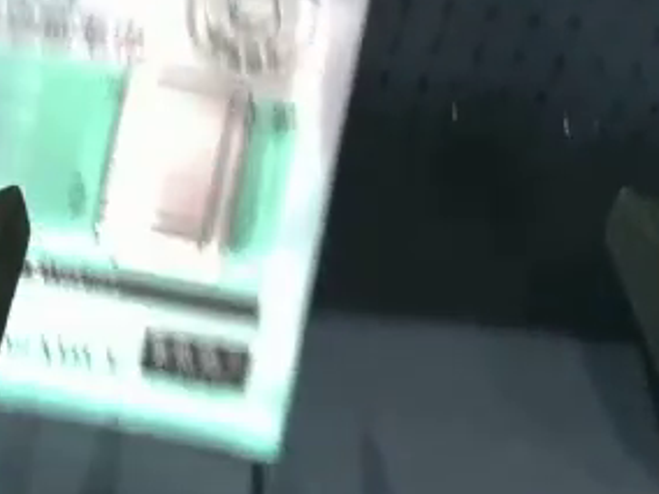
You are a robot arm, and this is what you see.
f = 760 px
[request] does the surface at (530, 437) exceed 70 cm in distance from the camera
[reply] no
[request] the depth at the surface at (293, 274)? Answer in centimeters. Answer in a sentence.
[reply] In camera coordinates, the surface at (293, 274) has a depth of 31.3 cm.
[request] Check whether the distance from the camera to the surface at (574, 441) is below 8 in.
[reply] no
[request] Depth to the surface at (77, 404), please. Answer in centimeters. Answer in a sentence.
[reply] Measured from the camera, the surface at (77, 404) is 31.2 cm away.
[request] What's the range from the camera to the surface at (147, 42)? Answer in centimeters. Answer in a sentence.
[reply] The estimated depth of the surface at (147, 42) from the camera is 31.9 cm.
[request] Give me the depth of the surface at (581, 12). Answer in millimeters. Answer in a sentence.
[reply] The surface at (581, 12) sits 447 mm from the camera.
